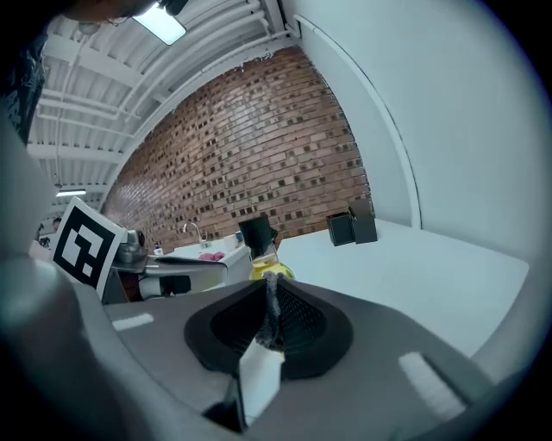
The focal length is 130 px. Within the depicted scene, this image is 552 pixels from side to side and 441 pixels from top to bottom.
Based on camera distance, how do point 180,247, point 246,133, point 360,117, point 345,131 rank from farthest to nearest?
point 180,247, point 246,133, point 345,131, point 360,117

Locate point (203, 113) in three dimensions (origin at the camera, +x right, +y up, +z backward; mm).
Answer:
(-645, 945, -934)

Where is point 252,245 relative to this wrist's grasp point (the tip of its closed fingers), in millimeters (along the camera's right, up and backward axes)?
(-15, 22, -23)

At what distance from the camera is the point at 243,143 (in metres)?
0.888

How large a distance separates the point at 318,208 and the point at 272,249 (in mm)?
753

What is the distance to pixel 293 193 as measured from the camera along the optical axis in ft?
2.798

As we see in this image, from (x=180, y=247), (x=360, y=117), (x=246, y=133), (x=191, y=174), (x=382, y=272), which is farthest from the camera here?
(x=180, y=247)

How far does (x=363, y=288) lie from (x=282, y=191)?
73.0cm

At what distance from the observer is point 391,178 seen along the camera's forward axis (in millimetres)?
487

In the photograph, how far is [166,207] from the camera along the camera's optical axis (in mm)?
1148

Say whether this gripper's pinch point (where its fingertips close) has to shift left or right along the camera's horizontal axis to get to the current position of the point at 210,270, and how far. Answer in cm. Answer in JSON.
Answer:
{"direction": "left", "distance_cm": 6.6}

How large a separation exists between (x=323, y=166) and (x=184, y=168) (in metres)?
1.195

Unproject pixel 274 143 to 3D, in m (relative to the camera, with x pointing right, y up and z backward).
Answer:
(0.007, 0.501, -0.840)

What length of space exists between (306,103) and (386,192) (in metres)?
0.794

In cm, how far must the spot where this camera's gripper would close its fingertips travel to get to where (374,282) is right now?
27.6

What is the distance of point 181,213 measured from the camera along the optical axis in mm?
1101

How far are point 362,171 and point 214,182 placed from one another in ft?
3.557

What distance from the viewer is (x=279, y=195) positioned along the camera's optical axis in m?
0.878

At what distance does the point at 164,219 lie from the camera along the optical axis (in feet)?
3.870

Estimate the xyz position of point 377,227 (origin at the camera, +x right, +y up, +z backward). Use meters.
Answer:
(0.475, -0.058, -0.504)

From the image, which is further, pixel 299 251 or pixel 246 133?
pixel 246 133

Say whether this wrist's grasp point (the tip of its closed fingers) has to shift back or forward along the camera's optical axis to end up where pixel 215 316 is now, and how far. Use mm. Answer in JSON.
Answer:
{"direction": "back", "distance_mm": 59}

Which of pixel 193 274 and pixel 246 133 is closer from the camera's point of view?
pixel 193 274

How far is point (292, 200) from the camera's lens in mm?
860

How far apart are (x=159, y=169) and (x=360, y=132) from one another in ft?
6.066

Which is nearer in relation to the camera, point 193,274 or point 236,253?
point 193,274

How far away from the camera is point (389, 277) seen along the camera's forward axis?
21.5 cm
